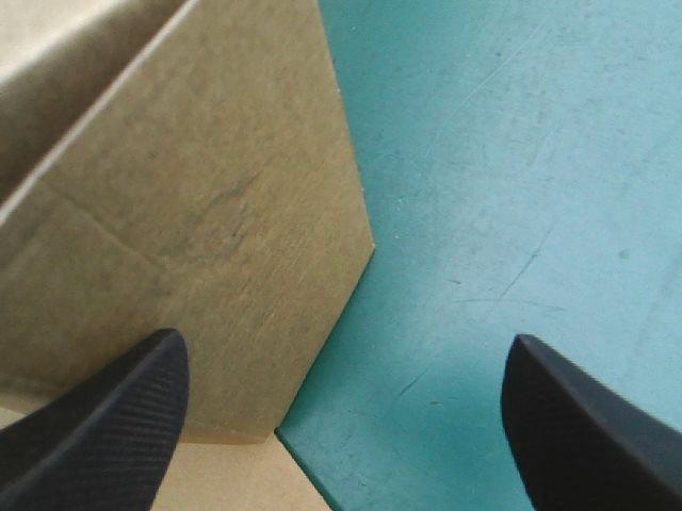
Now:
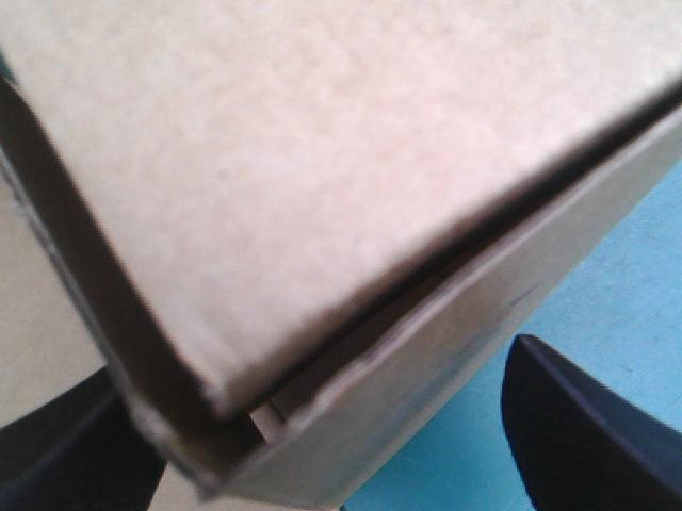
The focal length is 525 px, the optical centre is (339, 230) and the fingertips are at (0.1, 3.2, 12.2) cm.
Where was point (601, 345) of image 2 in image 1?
[433, 269]
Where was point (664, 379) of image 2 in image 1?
[488, 282]
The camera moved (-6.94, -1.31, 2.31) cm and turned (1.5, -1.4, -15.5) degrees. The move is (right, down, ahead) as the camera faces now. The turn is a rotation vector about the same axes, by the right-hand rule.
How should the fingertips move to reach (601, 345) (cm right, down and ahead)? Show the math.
In image 1: (433, 269)
Lens distortion: small
Without the rotation = (433, 269) rotated by (-1.5, 1.4, 15.5) degrees = (431, 309)
Shift in x = 431 − 601 = -170 px
Pixels from centre = 431 − 339 = 92 px
Depth = (focal length × move right − pixels from centre × move ahead) ÷ shift = (525 × (-6.94) − 92 × 2.31) ÷ (-170) = (-3643.5 − 212.52) ÷ (-170) = -3856.02 ÷ (-170) = 22.7 cm
Right of the camera ≈ 11.1 cm
Down from the camera ≈ 4.9 cm
Offset = (right, down, depth) − fingertips = (11.1, 4.9, 22.7) − (0.1, 3.2, 12.2) = (11.0, 1.7, 10.5) cm
Between the fingers? no
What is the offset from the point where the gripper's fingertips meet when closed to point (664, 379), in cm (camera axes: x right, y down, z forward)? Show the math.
In image 1: (488, 282)
Lens distortion: small
Without the rotation = (488, 282) rotated by (-1.5, 1.4, 15.5) degrees = (481, 336)
Shift in x = 481 − 664 = -183 px
Pixels from centre = 481 − 339 = 142 px
Depth = (focal length × move right − pixels from centre × move ahead) ÷ shift = (525 × (-6.94) − 142 × 2.31) ÷ (-183) = (-3643.5 − 328.02) ÷ (-183) = -3971.52 ÷ (-183) = 21.7 cm
Right of the camera = (x − centre x) × depth ÷ focal length = (664 − 339) × 21.7 ÷ 525 = 13.4 cm
Down from the camera = (y − centre y) × depth ÷ focal length = (379 − 230) × 21.7 ÷ 525 = 6.2 cm
Offset = (right, down, depth) − fingertips = (13.4, 6.2, 21.7) − (0.1, 3.2, 12.2) = (13.3, 3.0, 9.5) cm
Between the fingers? no
